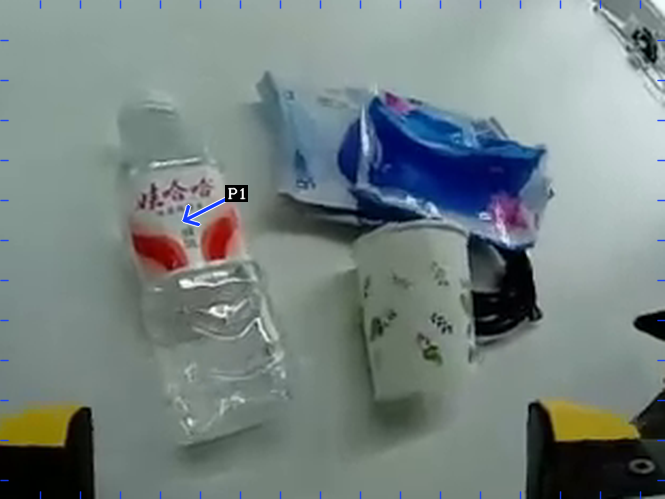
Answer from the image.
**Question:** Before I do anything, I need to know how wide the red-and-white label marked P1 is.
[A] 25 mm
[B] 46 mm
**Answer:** B

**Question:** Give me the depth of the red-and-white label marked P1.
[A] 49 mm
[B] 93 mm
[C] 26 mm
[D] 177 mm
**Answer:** D

